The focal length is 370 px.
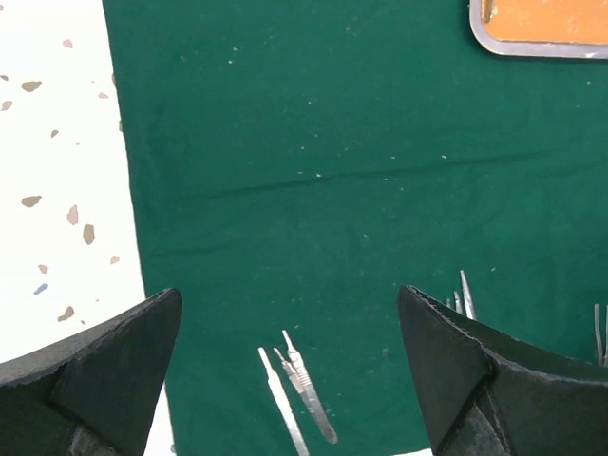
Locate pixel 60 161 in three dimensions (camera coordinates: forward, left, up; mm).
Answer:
(347, 237, 65)

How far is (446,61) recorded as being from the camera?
370 millimetres

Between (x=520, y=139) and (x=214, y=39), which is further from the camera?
(x=520, y=139)

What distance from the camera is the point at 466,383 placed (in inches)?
3.40

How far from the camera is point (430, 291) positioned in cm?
38.2

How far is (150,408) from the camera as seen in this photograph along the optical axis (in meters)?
0.12

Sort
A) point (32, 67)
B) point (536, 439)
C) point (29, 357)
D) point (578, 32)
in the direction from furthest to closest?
point (578, 32), point (32, 67), point (29, 357), point (536, 439)

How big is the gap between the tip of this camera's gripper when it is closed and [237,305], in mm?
232

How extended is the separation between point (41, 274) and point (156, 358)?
309 mm

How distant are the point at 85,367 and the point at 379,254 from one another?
1.037ft

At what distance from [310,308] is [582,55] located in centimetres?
38.3

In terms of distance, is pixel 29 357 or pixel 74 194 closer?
pixel 29 357

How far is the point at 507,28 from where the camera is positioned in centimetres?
37.0

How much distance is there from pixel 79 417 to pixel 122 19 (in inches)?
14.83

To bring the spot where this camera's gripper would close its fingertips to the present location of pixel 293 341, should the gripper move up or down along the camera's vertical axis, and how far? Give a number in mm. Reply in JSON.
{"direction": "down", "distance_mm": 87}

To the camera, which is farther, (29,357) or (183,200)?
(183,200)

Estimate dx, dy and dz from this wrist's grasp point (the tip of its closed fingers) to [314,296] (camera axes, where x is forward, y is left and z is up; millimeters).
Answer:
(223, -13, -41)

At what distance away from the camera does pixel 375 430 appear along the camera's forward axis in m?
0.38

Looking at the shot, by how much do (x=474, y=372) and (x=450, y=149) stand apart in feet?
1.09

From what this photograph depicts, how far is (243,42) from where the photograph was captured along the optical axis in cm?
35.3

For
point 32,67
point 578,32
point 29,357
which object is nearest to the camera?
point 29,357

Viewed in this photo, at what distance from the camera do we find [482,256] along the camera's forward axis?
38.5 centimetres

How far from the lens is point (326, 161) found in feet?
1.20

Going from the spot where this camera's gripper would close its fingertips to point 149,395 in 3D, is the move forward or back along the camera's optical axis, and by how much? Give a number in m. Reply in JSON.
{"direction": "back", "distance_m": 0.031}

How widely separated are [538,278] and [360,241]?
0.649 feet

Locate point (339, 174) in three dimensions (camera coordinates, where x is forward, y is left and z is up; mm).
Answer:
(367, -29, 56)

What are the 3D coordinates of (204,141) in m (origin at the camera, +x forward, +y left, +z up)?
(0.355, 0.101, 0.086)
